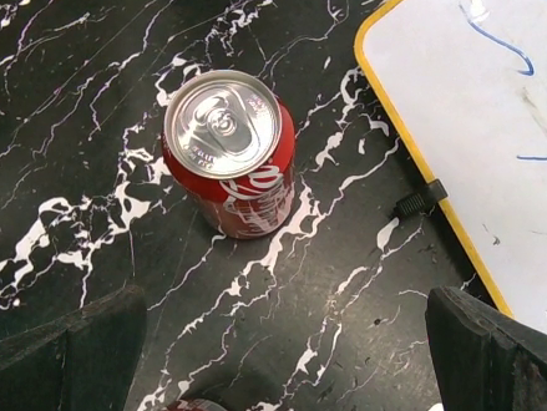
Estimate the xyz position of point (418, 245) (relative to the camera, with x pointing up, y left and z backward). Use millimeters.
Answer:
(-28, -99, -326)

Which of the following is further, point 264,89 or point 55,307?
point 55,307

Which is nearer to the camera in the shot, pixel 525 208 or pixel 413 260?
pixel 525 208

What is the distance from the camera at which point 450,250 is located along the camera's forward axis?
324mm

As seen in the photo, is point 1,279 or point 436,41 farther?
point 1,279

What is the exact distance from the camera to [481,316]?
4.30 inches

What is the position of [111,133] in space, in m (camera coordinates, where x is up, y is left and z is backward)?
(0.049, 0.112, -0.356)

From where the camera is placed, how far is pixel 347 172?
342mm

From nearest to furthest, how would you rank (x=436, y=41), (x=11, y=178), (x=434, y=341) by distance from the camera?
(x=434, y=341), (x=436, y=41), (x=11, y=178)

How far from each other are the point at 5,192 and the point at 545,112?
34.9cm

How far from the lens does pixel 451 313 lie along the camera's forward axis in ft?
0.40

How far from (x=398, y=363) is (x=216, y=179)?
0.18 m

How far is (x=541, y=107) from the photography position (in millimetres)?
274

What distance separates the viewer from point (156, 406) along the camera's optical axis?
0.31 metres

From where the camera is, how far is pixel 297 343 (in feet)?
1.03

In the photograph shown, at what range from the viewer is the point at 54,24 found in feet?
1.25

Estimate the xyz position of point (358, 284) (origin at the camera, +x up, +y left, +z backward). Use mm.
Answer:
(-53, -57, -321)

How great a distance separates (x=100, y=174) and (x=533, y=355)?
1.037ft

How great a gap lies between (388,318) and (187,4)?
0.27 meters

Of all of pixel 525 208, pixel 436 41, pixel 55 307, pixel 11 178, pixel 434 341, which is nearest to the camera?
pixel 434 341

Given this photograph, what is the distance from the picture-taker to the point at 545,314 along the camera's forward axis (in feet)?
0.90

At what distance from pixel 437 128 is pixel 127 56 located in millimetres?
227

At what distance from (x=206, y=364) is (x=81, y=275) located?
0.333 feet
